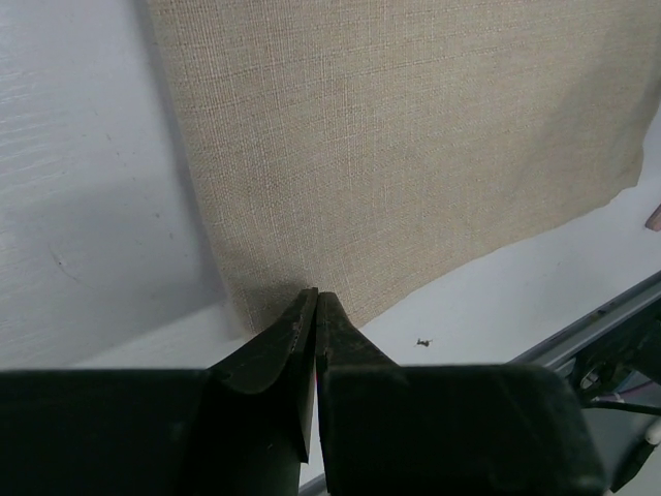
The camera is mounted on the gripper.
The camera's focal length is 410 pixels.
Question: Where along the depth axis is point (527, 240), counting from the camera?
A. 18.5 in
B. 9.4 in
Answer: B

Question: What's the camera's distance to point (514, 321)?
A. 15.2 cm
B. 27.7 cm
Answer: B

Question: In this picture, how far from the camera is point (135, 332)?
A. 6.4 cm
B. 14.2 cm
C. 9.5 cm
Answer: B

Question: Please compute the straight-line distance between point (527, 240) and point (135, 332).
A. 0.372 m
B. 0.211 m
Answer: B

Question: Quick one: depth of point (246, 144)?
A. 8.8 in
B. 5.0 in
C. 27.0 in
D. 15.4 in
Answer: B

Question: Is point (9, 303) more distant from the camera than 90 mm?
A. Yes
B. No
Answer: A

